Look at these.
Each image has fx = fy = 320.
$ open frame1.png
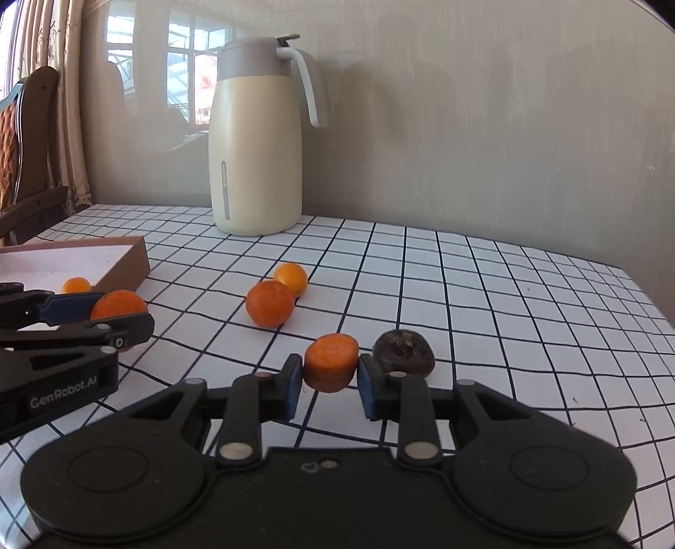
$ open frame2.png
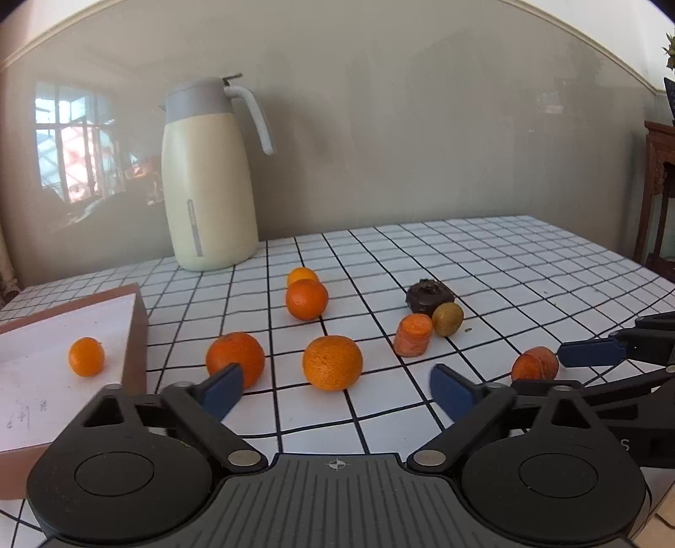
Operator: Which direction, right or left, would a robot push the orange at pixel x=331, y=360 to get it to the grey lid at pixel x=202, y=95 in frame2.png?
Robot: Left
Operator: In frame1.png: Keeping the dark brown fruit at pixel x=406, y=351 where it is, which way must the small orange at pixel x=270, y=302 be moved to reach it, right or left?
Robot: Right
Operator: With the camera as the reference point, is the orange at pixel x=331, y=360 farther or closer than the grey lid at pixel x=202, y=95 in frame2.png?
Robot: Closer
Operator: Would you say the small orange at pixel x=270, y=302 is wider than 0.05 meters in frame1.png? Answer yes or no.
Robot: No
